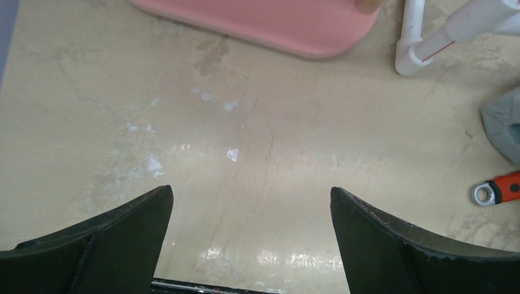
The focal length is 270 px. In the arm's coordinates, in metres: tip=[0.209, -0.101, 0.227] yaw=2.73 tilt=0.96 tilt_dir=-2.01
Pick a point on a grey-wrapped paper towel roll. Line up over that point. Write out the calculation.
Grey-wrapped paper towel roll: pixel (501, 110)
Where the gripper would land: (251, 185)
Offset right in the picture ≈ 0.328 m
Offset up in the picture ≈ 0.099 m
Picture right, in the arm's axes = (cos(yaw), sin(yaw)) = (cos(2.73), sin(2.73)) = (-0.916, 0.400)
Picture up, in the arm's axes = (-sin(yaw), cos(yaw)) = (-0.400, -0.916)
Move = offset right · picture right + offset up · picture up = 0.328 · (-0.916, 0.400) + 0.099 · (-0.400, -0.916) = (-0.340, 0.041) m
Target = tip + move = (0.209, -0.101) + (-0.340, 0.041) = (-0.131, -0.060) m
Distance to move = √((-0.340)² + 0.041²) = 0.342 m
Lined up before the move (within 0.02 m)? 0.342 ≥ 0.02, so no
